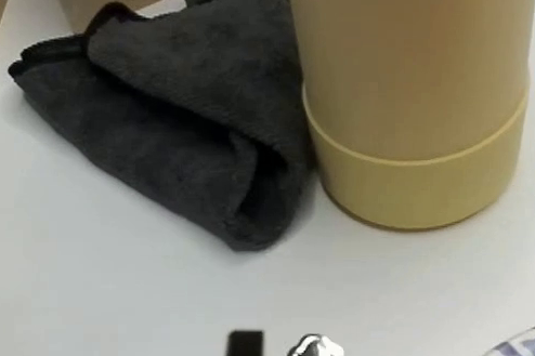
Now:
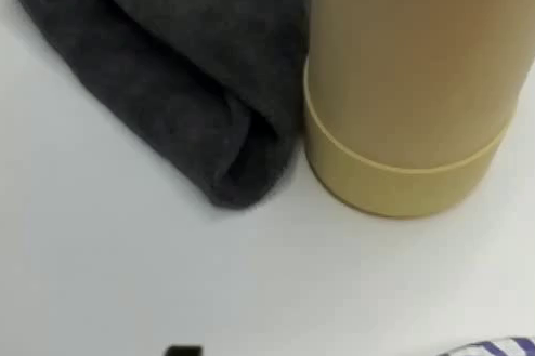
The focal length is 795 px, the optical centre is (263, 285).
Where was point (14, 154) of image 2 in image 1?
[31, 236]
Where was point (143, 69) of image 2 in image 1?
[148, 132]
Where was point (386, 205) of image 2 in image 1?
[413, 213]
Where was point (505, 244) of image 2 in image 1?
out of view
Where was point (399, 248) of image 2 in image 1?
[436, 258]
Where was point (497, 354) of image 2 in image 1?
out of view
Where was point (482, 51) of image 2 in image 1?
out of view
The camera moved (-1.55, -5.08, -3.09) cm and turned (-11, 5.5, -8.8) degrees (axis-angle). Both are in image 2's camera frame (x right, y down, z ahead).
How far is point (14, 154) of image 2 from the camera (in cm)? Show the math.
Same point in image 1: (31, 236)
Lens distortion: small
With the camera's turn undone = (31, 236) rotated by (11, -5.5, 8.8) degrees = (-41, 31)
Parallax in y = 31 − 154 = -123 px
Pixels from centre = 31 − 285 = -254 px
Depth = (focal length × move down − pixels from centre × move ahead) ÷ parallax = (795 × (-5.08) − (-254) × (-3.09)) ÷ (-123) = (-4038.6 − 784.86) ÷ (-123) = -4823.46 ÷ (-123) = 39.2 cm
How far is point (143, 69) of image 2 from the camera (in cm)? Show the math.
Same point in image 1: (148, 132)
Lens distortion: small
With the camera's turn undone = (148, 132) rotated by (11, -5.5, 8.8) degrees = (99, -62)
Parallax in y = -62 − 69 = -131 px
Pixels from centre = -62 − 285 = -347 px
Depth = (focal length × move down − pixels from centre × move ahead) ÷ parallax = (795 × (-5.08) − (-347) × (-3.09)) ÷ (-131) = (-4038.6 − 1072.23) ÷ (-131) = -5110.83 ÷ (-131) = 39.0 cm
